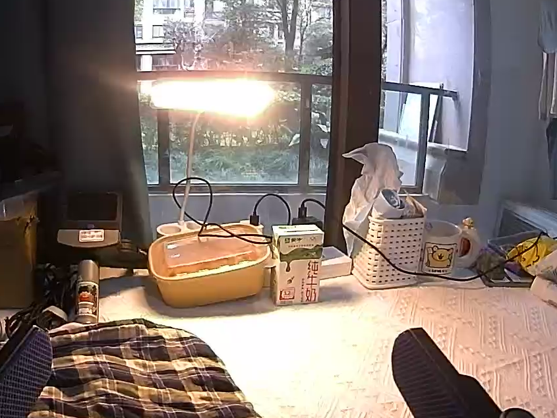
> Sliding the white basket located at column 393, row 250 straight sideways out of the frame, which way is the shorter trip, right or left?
Right.
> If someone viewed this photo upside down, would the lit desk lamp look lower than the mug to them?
Yes.
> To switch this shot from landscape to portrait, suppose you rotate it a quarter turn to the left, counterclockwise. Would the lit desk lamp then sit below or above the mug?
Below.
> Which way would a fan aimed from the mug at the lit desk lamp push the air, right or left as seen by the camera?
Left.
